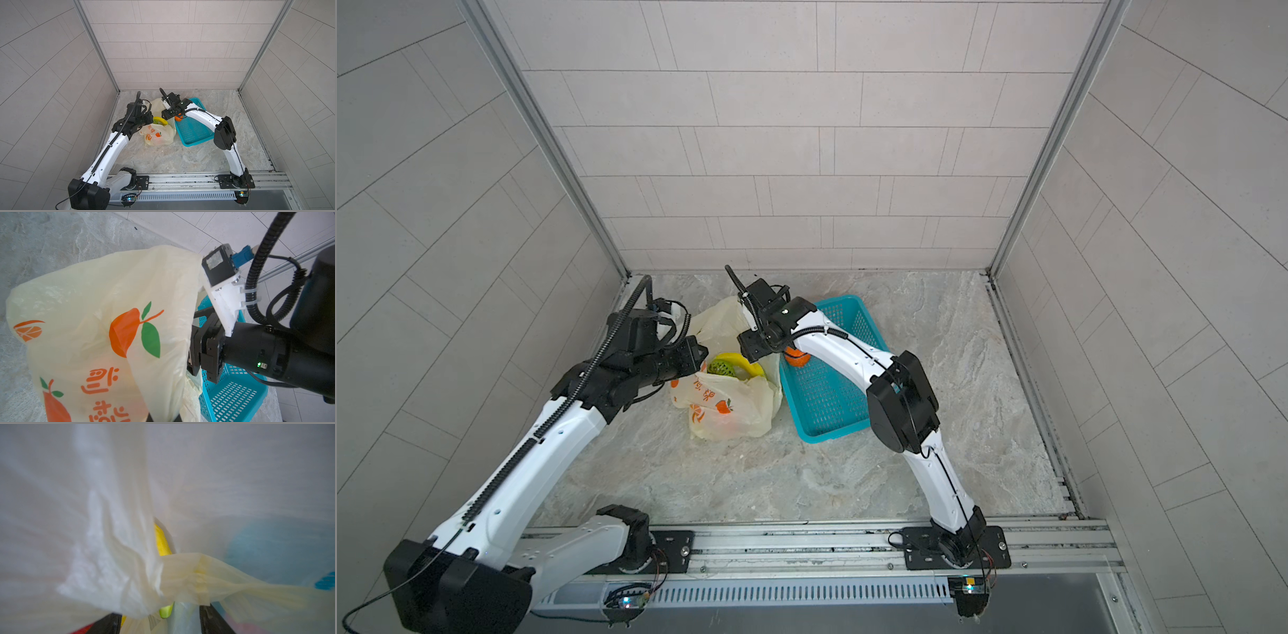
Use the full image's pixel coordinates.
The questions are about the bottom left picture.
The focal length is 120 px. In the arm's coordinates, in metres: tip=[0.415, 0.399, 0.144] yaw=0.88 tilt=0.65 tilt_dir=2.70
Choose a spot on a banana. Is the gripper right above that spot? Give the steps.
Banana: pixel (161, 542)
Where the gripper would land: (173, 576)
Error right in the image ≈ -0.020 m
Error up in the image ≈ 0.055 m
Image right, in the arm's axes = (cos(yaw), sin(yaw)) = (cos(0.88), sin(0.88)) = (0.637, 0.771)
Image up, in the arm's axes = (-sin(yaw), cos(yaw)) = (-0.771, 0.637)
Move = error right · image right + error up · image up = -0.020 · (0.637, 0.771) + 0.055 · (-0.771, 0.637) = (-0.055, 0.020) m
Goal = tip + move = (0.415, 0.399) + (-0.055, 0.020) = (0.360, 0.419) m
Distance to move = √((-0.055)² + 0.020²) = 0.059 m
Lined up (within 0.02 m)? 0.059 ≥ 0.02, so no
